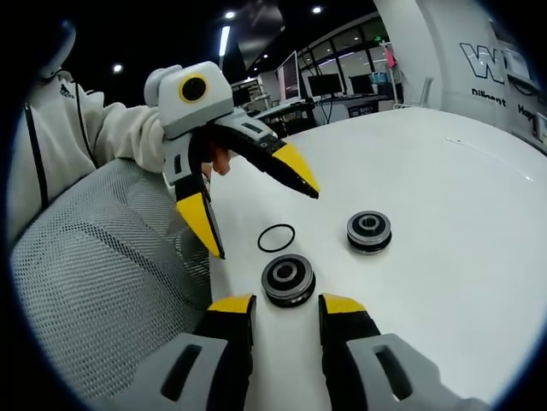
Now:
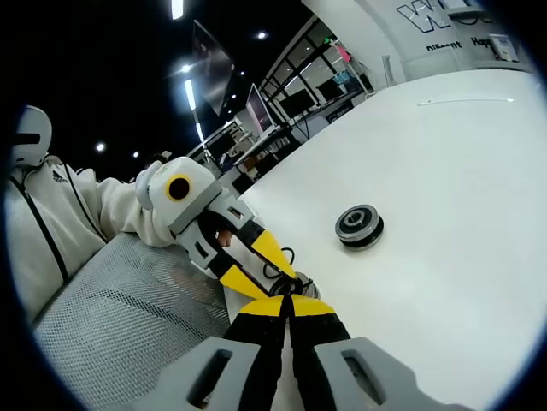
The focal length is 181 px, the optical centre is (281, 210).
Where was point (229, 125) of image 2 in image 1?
[250, 81]
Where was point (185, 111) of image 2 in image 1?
[213, 55]
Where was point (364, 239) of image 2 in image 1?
[372, 246]
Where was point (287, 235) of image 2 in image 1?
[291, 211]
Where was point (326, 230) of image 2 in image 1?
[332, 223]
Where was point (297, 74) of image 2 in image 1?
[335, 58]
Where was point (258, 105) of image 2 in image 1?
[290, 73]
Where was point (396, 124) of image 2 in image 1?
[421, 147]
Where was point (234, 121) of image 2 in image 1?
[256, 79]
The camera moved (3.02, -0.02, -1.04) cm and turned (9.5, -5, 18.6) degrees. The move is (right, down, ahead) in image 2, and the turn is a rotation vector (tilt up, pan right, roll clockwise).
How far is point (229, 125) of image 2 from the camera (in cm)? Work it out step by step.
Same point in image 1: (250, 81)
Lens distortion: too large to triangulate
Estimated depth ≈ 516.2 cm
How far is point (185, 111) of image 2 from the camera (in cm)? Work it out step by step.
Same point in image 1: (213, 55)
Lens distortion: too large to triangulate
Estimated depth ≈ 333.0 cm
